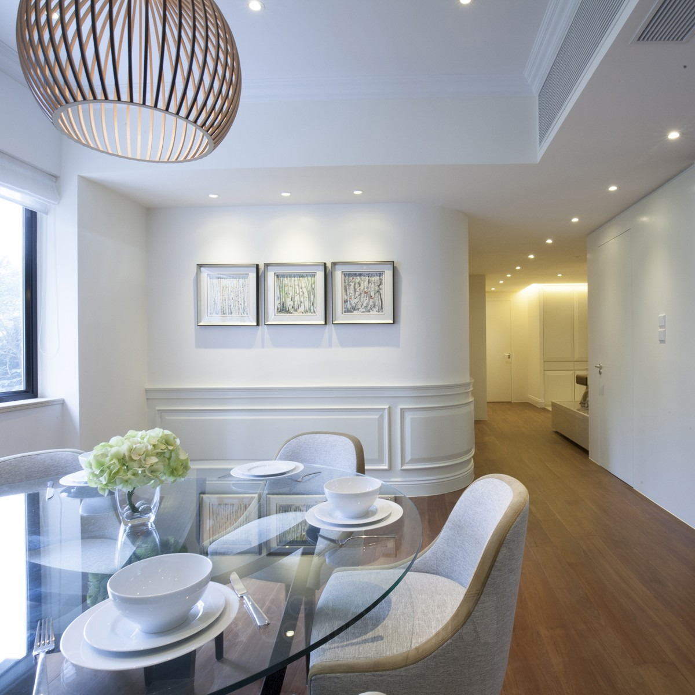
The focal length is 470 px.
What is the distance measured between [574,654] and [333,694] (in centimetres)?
137

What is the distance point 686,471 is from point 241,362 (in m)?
3.43

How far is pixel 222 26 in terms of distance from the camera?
4.42ft

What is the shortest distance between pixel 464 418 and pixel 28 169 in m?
3.75

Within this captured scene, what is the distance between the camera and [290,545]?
1.27 m

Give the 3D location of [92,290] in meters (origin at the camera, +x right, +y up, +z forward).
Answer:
(-1.84, 0.41, 3.38)

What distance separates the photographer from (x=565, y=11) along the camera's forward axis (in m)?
2.38

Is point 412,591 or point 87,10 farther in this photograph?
point 412,591

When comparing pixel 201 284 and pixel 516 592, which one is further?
pixel 201 284

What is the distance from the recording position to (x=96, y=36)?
1090mm

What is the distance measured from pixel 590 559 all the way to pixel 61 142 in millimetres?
4408

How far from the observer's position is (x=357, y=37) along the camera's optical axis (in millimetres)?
2650

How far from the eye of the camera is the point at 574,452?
543 centimetres

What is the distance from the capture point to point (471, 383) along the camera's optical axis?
14.2 feet

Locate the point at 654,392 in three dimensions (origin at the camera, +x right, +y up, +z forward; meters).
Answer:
(2.39, -0.35, 3.65)

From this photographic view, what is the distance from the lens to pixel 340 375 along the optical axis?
13.2 feet

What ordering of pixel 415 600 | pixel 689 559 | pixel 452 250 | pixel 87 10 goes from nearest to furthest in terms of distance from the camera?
1. pixel 87 10
2. pixel 415 600
3. pixel 689 559
4. pixel 452 250

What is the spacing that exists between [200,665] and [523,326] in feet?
33.0

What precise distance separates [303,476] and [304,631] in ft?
3.40

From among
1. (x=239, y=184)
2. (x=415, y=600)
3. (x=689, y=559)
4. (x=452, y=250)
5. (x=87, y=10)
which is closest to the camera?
(x=87, y=10)

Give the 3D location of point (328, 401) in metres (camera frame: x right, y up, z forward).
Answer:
(-0.16, -0.46, 3.98)

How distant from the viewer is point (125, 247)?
3773 millimetres
